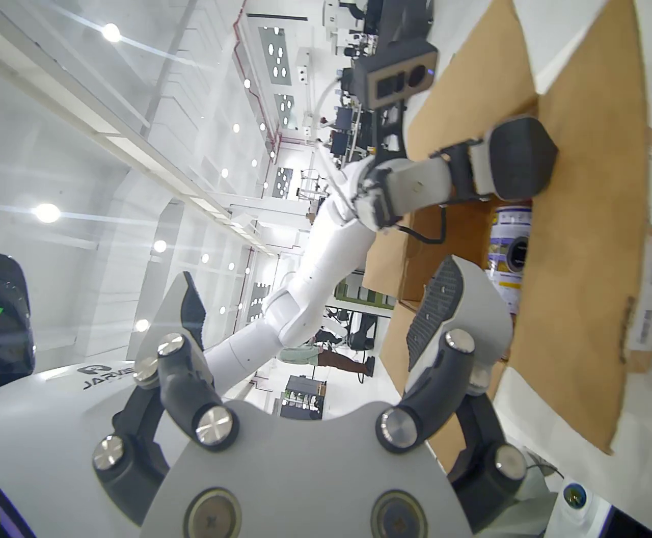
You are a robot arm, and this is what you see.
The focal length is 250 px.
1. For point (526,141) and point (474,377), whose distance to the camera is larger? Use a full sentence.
From the camera's viewpoint, the farther of point (526,141) and point (474,377) is point (526,141).
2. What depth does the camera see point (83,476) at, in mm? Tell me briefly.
In camera coordinates, point (83,476) has a depth of 179 mm.
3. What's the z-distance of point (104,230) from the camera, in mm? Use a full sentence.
From the viewpoint of this photo, point (104,230) is 3861 mm away.
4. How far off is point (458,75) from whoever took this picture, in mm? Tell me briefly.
The camera depth at point (458,75) is 289 mm.
